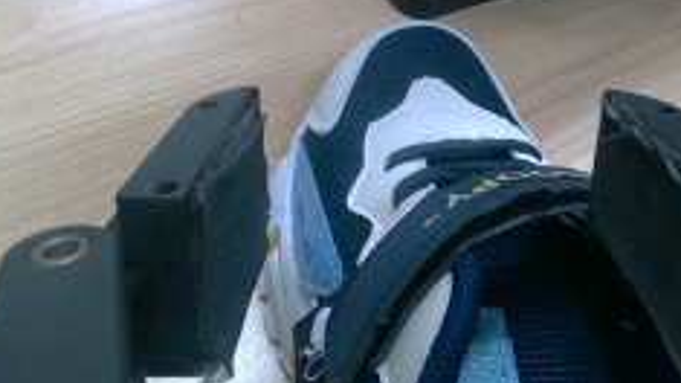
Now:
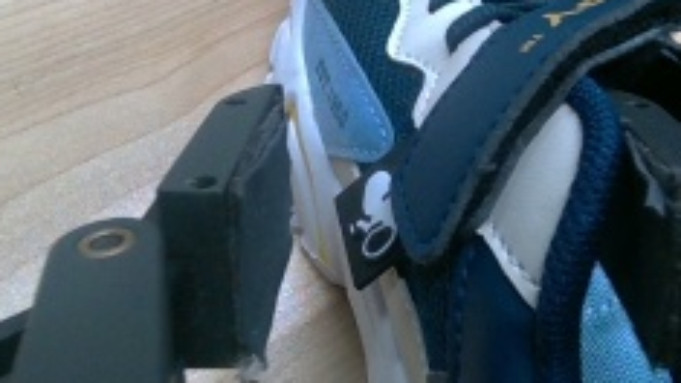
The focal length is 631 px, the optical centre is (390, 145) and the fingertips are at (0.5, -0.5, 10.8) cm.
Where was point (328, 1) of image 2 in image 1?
[311, 153]
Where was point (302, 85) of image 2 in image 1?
[286, 221]
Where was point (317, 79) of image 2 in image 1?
[296, 219]
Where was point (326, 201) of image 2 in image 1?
[291, 324]
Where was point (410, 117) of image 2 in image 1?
[356, 262]
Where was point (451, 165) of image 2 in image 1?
[363, 314]
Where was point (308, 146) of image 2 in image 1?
[287, 275]
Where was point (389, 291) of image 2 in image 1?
out of view
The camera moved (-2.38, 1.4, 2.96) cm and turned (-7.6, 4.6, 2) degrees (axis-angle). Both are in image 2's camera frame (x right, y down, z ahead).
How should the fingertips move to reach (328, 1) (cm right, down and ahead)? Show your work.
Same point in image 1: (311, 153)
Lens distortion: small
Corrected for the turn = (311, 153) rotated by (7.6, -4.6, -2) degrees = (257, 72)
Shift in x = 257 - 328 = -71 px
Pixels from centre = 257 - 390 = -133 px
Depth = (focal length · move right - pixels from centre · move ahead) / shift = (631 · (-2.38) - (-133) · 2.96) / (-71) = (-1501.78 - (-393.68)) / (-71) = -1108.1 / (-71) = 15.6 cm
Right of the camera = (x - centre x) · depth / focal length = (328 - 390) · 15.6 / 631 = -1.5 cm
Down from the camera = (y - centre y) · depth / focal length = (1 - 145) · 15.6 / 631 = -3.6 cm
Offset = (right, down, depth) - fingertips = (-1.5, -3.6, 15.6) - (0.5, -0.5, 10.8) = (-2.0, -3.1, 4.8) cm
Would closing now pinch that exact spot? no
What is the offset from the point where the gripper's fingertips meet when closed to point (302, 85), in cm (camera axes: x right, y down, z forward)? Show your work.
Same point in image 1: (286, 221)
Lens distortion: small
Corrected for the turn = (286, 221) rotated by (7.6, -4.6, -2) degrees = (235, 142)
Shift in x = 235 - 302 = -67 px
Pixels from centre = 235 - 390 = -155 px
Depth = (focal length · move right - pixels from centre · move ahead) / shift = (631 · (-2.38) - (-155) · 2.96) / (-67) = (-1501.78 - (-458.8)) / (-67) = -1042.98 / (-67) = 15.6 cm
Right of the camera = (x - centre x) · depth / focal length = (302 - 390) · 15.6 / 631 = -2.2 cm
Down from the camera = (y - centre y) · depth / focal length = (85 - 145) · 15.6 / 631 = -1.5 cm
Offset = (right, down, depth) - fingertips = (-2.2, -1.5, 15.6) - (0.5, -0.5, 10.8) = (-2.7, -1.0, 4.8) cm
Would closing now pinch that exact spot? no
